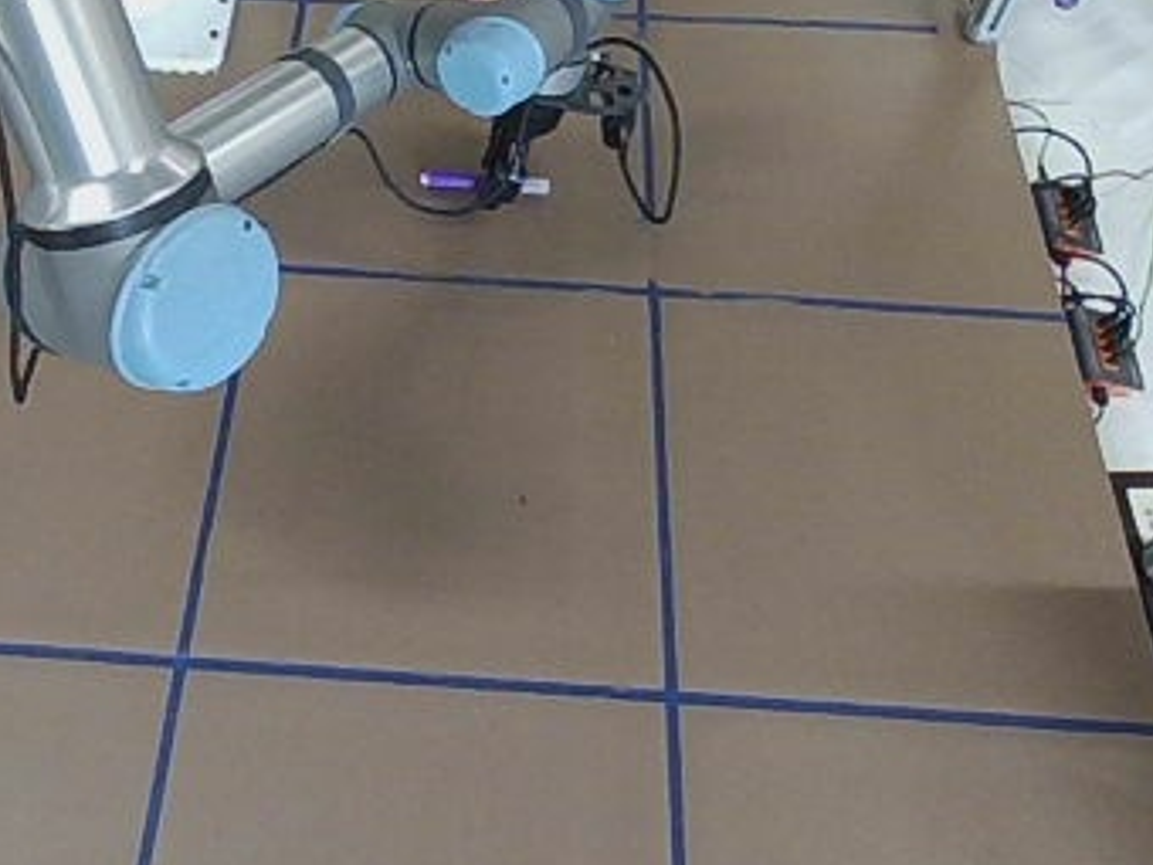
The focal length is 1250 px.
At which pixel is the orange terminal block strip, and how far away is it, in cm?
(1100, 330), 129.4 cm
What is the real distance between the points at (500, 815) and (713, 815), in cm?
16.3
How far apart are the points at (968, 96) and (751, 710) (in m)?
0.766
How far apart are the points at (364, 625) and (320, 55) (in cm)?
47.2
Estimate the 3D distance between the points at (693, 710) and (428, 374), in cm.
37.9
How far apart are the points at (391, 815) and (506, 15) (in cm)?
62.8
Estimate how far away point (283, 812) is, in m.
0.956
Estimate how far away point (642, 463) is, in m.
1.128
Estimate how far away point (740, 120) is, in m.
1.374
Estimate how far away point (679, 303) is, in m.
1.232
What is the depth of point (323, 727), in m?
0.993
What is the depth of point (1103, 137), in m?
1.494
